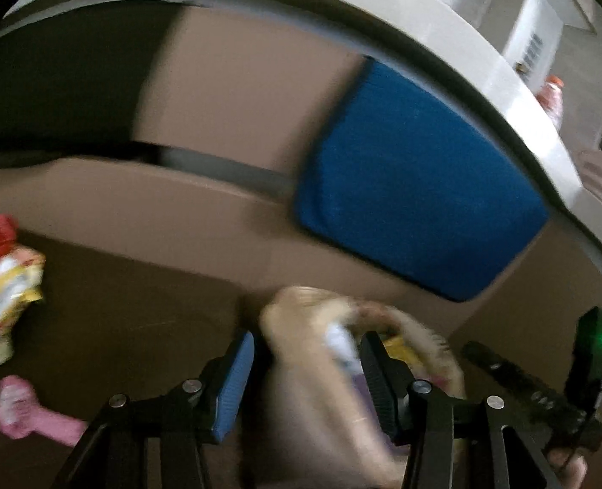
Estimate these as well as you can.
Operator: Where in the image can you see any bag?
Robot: (305,363)
